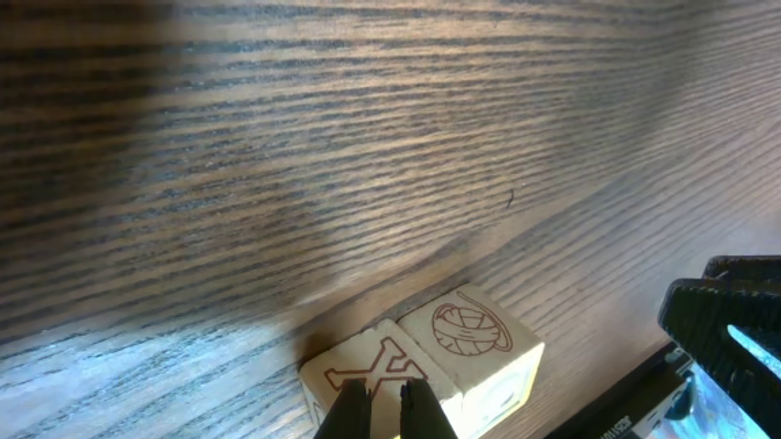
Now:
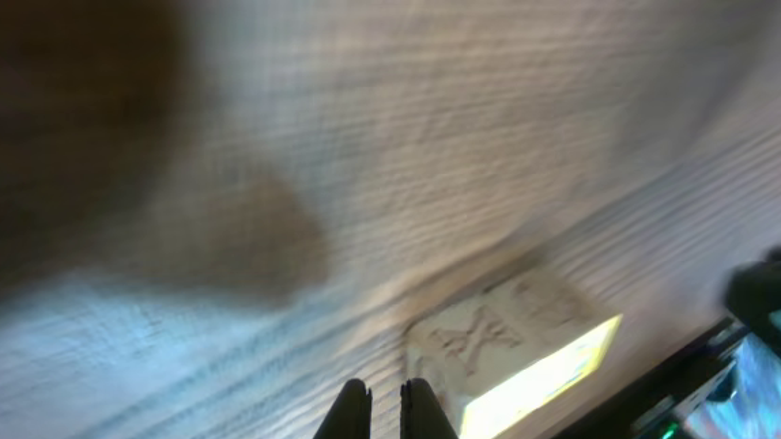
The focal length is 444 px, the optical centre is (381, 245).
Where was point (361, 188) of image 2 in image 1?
[238, 203]
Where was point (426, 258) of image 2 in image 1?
[335, 282]
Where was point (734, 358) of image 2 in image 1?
[691, 372]
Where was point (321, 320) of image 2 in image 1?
[209, 355]
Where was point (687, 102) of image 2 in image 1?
[622, 112]
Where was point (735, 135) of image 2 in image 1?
[676, 148]
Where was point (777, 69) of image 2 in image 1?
[711, 82]
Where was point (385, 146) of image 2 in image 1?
[263, 154]
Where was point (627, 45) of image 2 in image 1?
[549, 48]
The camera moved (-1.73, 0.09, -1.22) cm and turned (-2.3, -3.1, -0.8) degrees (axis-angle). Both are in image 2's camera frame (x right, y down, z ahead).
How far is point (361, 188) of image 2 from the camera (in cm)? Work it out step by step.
Match in image 1: (238, 203)
Lens distortion: small
With the camera's turn undone = (238, 203) rotated by (2.3, 3.1, 0.8) degrees = (264, 184)
Disparity in x = 264 − 361 = -97 px
Pixels from centre = 264 − 381 = -117 px
Depth = (focal length × move right − pixels from centre × move ahead) ÷ disparity = (444 × (-1.73) − (-117) × (-1.22)) ÷ (-97) = (-768.12 − 142.74) ÷ (-97) = -910.86 ÷ (-97) = 9.4 cm
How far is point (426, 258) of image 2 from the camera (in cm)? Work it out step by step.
Match in image 1: (335, 282)
Lens distortion: small
With the camera's turn undone = (335, 282) rotated by (2.3, 3.1, 0.8) degrees = (359, 264)
Disparity in x = 359 − 426 = -67 px
Pixels from centre = 359 − 381 = -22 px
Depth = (focal length × move right − pixels from centre × move ahead) ÷ disparity = (444 × (-1.73) − (-22) × (-1.22)) ÷ (-67) = (-768.12 − 26.84) ÷ (-67) = -794.96 ÷ (-67) = 11.9 cm
